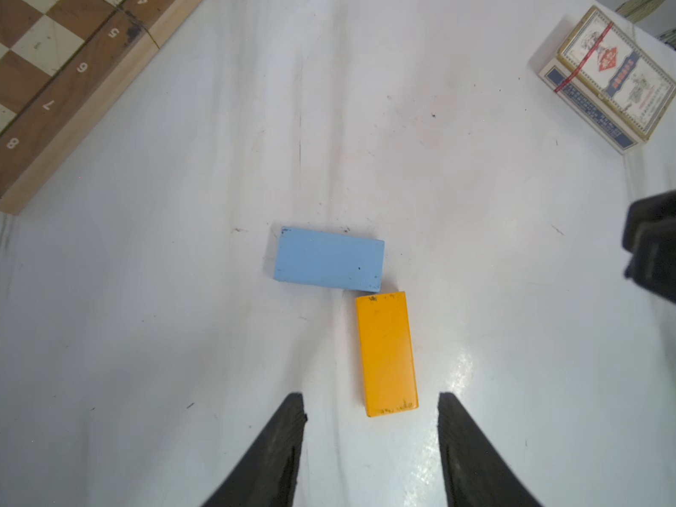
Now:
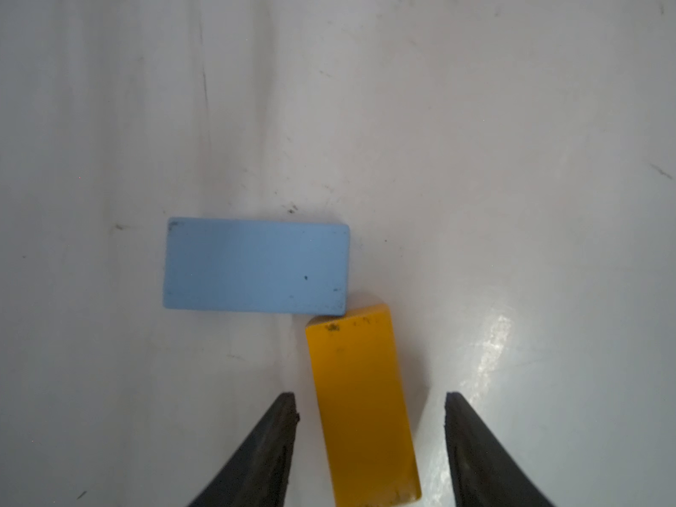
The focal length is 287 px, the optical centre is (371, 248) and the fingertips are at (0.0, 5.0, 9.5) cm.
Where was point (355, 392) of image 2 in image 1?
[384, 338]
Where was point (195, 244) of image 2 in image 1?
[296, 243]
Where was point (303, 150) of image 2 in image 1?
[355, 196]
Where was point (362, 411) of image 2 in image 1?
[387, 349]
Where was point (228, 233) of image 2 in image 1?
[315, 238]
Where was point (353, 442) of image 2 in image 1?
[381, 368]
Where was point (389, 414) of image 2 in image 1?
[402, 355]
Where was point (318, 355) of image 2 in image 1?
[362, 314]
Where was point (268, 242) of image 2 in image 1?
[337, 246]
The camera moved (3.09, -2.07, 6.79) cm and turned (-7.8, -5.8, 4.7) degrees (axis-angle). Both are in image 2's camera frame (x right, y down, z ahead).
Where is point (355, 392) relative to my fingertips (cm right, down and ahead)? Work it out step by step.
In image 1: (384, 338)
Lens distortion: small
With the camera's turn undone = (384, 338) rotated by (7.8, 5.8, -4.7) degrees = (418, 295)
Shift in y = 295 - 392 = -97 px
Pixels from centre = 295 - 248 = 47 px
Depth = (focal length * move down - pixels from centre * move ahead) / shift = (287 * (-2.07) - 47 * 6.79) / (-97) = (-594.09 - 319.13) / (-97) = -913.22 / (-97) = 9.4 cm
Right of the camera ≈ -0.5 cm
Down from the camera ≈ 4.4 cm
Offset = (right, down, depth) - fingertips = (-0.5, 4.4, 9.4) - (0.0, 5.0, 9.5) = (-0.5, -0.6, -0.1) cm
Between the fingers? yes
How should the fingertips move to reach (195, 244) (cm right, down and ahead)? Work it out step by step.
In image 1: (296, 243)
Lens distortion: small
With the camera's turn undone = (296, 243) rotated by (7.8, 5.8, -4.7) degrees = (324, 209)
Shift in x = 324 - 195 = 129 px
Pixels from centre = 324 - 371 = -47 px
Depth = (focal length * move right - pixels from centre * move ahead) / shift = (287 * 3.09 - (-47) * 6.79) / 129 = (886.83 - (-319.13)) / 129 = 1205.96 / 129 = 9.3 cm
Right of the camera = (x - centre x) * depth / focal length = (195 - 371) * 9.3 / 287 = -5.7 cm
Down from the camera = (y - centre y) * depth / focal length = (244 - 248) * 9.3 / 287 = -0.1 cm
Offset = (right, down, depth) - fingertips = (-5.7, -0.1, 9.3) - (0.0, 5.0, 9.5) = (-5.7, -5.1, -0.2) cm
Between the fingers? no
